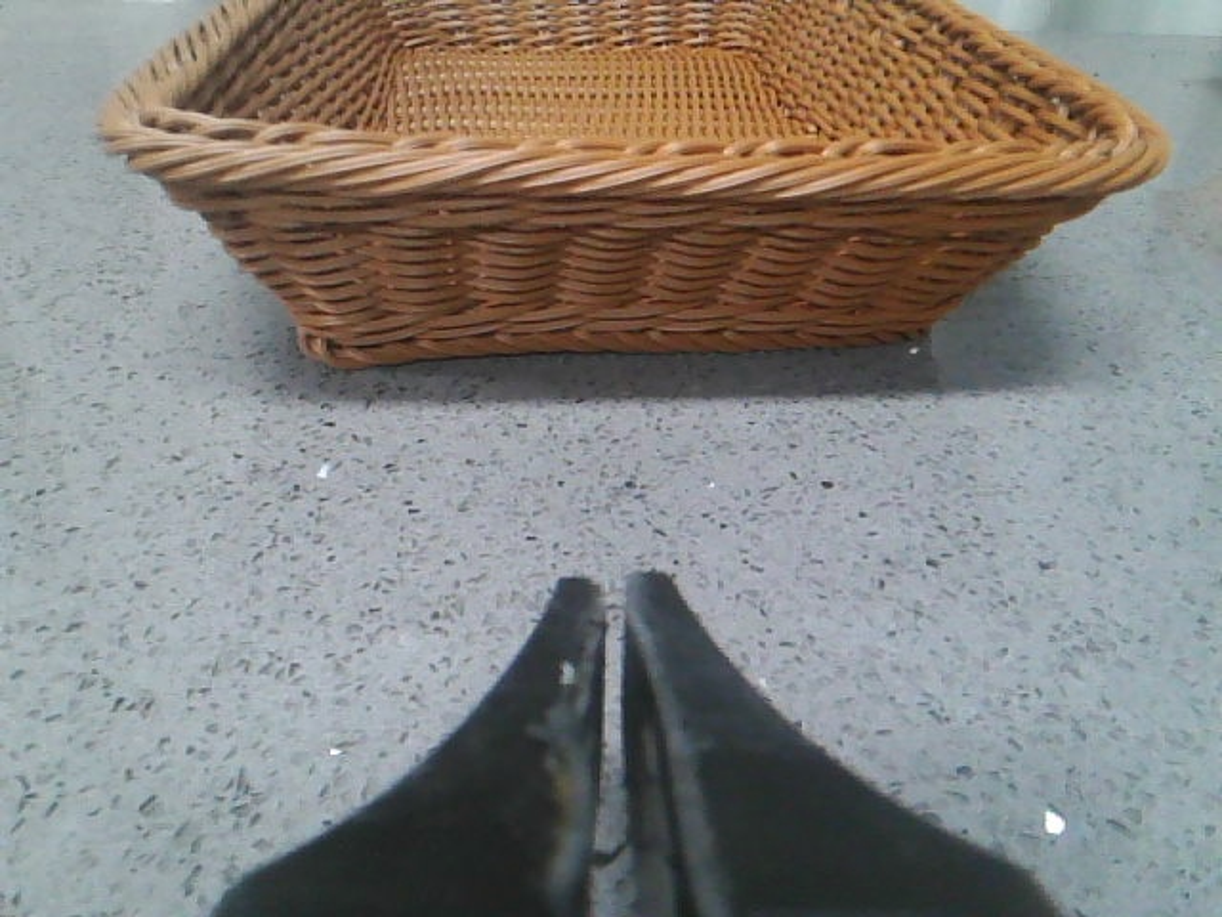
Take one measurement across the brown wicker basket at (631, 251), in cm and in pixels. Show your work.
True span ≈ 20.5 cm
Edge pixels: (161, 184), (1138, 184)
Span in pixels = 1138 − 161 = 977 px
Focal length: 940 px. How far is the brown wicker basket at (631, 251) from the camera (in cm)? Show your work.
Distance = focal length × true span / span in pixels = 940 × 20.5 / 977 = 19.7 cm
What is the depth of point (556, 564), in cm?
18.8
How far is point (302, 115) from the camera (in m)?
0.293
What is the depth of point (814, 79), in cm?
38.5
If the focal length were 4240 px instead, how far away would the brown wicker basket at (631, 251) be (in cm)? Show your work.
Distance = focal length × true span / span in pixels = 4240 × 20.5 / 977 = 89.0 cm
